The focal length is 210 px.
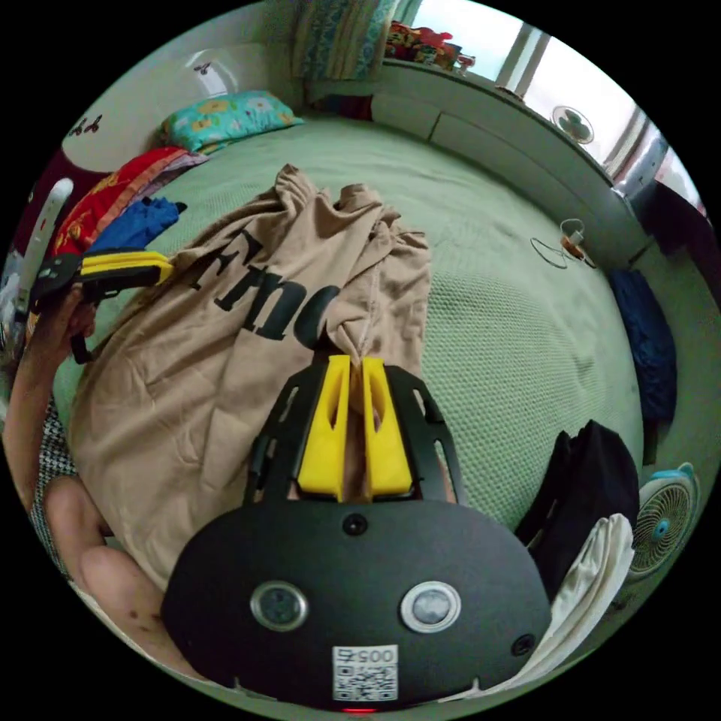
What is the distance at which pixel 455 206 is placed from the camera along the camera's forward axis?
33.4 centimetres

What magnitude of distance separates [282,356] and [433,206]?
38.0 centimetres

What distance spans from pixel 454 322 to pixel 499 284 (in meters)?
0.129

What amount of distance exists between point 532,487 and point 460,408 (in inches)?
4.94

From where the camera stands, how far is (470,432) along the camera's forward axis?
166 mm

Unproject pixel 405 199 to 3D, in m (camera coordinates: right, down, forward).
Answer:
(0.078, -0.289, 0.299)

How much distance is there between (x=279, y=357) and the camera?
0.146 m

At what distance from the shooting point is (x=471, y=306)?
0.221m

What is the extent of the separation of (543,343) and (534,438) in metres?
0.138

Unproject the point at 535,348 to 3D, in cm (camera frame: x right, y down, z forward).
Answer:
(22.7, -2.0, 21.7)

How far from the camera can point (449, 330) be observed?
0.666 feet

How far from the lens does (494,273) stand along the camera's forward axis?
26.0cm

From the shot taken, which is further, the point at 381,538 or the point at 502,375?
the point at 502,375

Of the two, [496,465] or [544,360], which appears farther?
[544,360]

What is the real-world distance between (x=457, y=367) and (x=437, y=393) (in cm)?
3.5

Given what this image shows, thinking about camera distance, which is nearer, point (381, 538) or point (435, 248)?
point (381, 538)

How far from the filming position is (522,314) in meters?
0.237

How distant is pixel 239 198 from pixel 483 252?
1.319 feet

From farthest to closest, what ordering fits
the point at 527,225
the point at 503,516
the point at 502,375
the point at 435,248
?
1. the point at 527,225
2. the point at 435,248
3. the point at 502,375
4. the point at 503,516

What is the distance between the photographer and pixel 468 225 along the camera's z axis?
1.013 feet

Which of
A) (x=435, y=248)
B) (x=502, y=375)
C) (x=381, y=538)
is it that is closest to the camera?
(x=381, y=538)

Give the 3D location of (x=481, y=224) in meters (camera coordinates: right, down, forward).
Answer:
(0.243, -0.278, 0.326)

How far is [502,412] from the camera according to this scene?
0.177 metres
